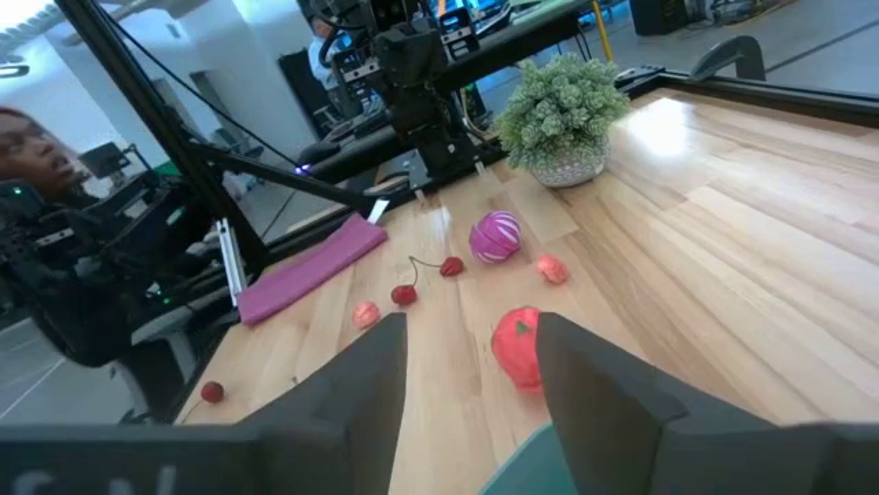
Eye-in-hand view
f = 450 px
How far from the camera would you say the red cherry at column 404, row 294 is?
464 mm
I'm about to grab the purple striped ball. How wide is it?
55 mm
